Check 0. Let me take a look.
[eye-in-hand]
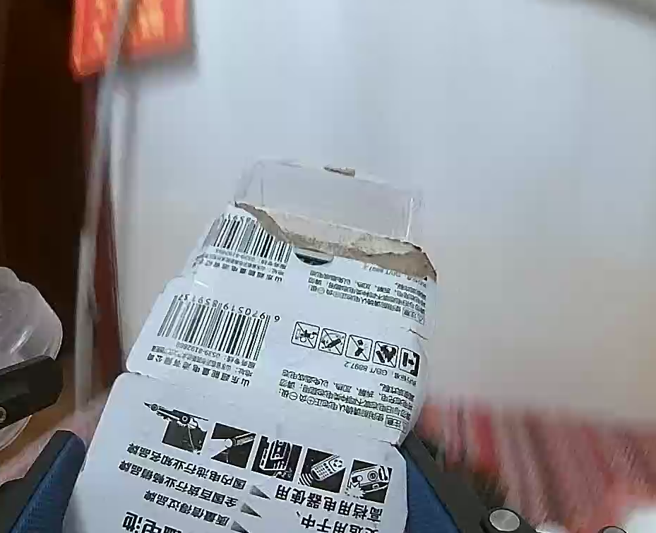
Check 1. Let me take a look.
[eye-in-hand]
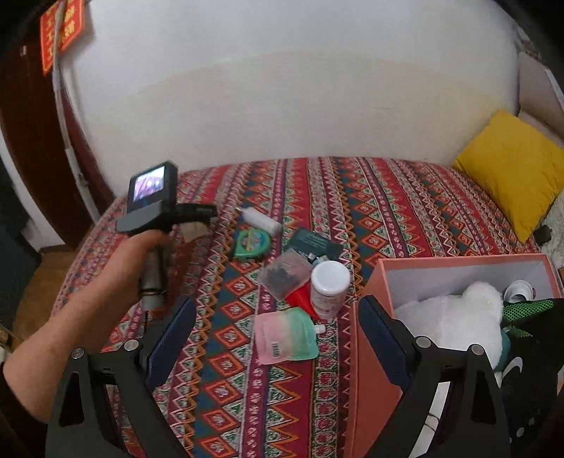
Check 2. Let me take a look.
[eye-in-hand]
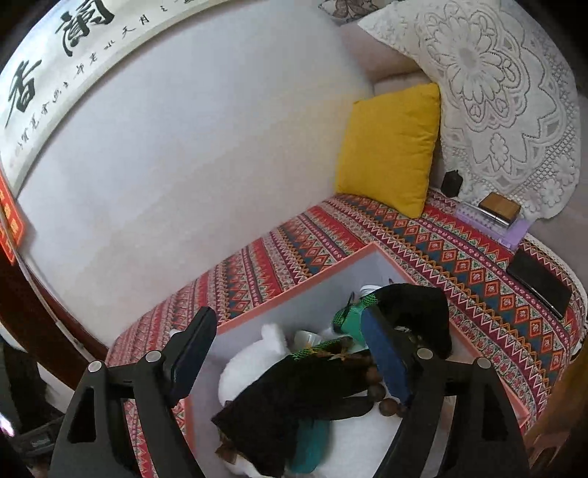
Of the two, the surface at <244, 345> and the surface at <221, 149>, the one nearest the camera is the surface at <244, 345>.
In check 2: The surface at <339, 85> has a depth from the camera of 29 inches.
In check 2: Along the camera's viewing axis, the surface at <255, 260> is 30 inches out.
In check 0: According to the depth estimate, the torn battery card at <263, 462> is 4 inches from the camera.
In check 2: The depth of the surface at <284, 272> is 25 inches.
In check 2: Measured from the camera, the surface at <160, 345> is 24 inches away.
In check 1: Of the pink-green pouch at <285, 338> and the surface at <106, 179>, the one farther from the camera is the surface at <106, 179>.
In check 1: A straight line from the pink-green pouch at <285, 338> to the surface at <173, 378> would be 7 inches long.
